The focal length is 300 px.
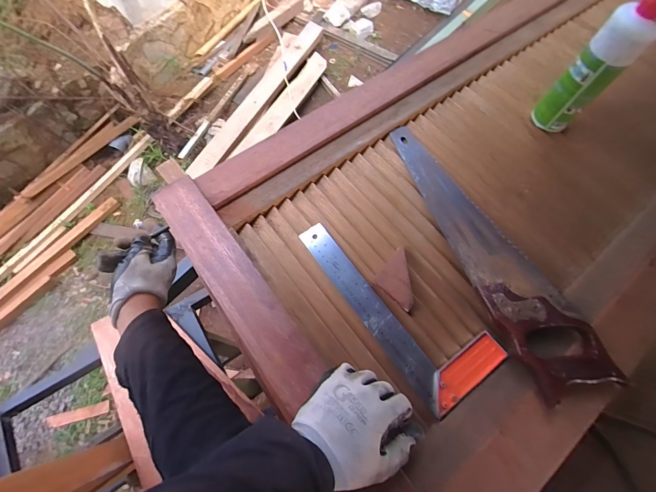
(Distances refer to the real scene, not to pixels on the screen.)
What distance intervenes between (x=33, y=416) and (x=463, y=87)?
8.596 feet

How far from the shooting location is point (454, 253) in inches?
17.16

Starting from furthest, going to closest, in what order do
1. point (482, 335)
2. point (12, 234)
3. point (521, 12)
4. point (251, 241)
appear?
point (12, 234) → point (521, 12) → point (251, 241) → point (482, 335)

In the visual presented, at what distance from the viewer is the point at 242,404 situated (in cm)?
73.4

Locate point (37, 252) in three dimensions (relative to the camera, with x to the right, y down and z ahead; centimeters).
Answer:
(-193.7, 4.3, 198.6)

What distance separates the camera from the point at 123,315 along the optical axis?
37.8cm

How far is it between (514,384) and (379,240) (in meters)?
0.247

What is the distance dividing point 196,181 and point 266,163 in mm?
114

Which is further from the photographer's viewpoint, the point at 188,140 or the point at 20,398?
the point at 188,140

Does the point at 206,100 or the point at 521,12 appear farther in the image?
the point at 206,100

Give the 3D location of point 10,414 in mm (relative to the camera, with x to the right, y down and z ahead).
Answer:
(-796, 421, 747)

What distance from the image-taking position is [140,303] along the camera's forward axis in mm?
387

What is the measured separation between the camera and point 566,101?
494 mm

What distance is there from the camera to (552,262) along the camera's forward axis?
46.5cm

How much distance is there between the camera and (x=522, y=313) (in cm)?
38.0

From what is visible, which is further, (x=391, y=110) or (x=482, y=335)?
(x=391, y=110)

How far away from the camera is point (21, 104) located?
6.044ft

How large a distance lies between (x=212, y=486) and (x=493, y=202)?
1.661 feet

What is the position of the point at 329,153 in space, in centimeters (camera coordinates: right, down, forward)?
(0.2, -15.9, 51.0)

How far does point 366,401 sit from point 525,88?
0.680m

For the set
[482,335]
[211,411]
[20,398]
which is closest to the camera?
[211,411]

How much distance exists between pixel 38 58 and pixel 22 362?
75.35 inches

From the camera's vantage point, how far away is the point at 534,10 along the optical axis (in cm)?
65.8
